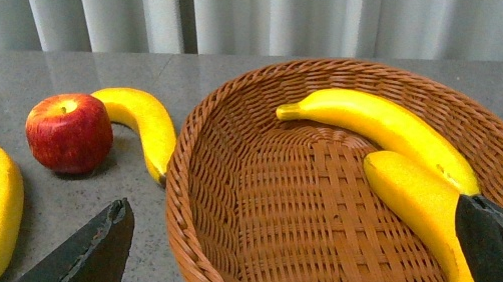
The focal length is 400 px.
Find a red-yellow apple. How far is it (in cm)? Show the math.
Location: (67, 127)
Opposite edges: (69, 93), (69, 173)
Apparent span = 173 − 93 = 80 px
Physical span ≈ 7.3 cm
Depth = focal length × physical span / apparent span = 400 × 7.3 / 80 = 36.5 cm
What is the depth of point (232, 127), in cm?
37.3
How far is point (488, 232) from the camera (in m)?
0.087
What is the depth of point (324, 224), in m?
0.298
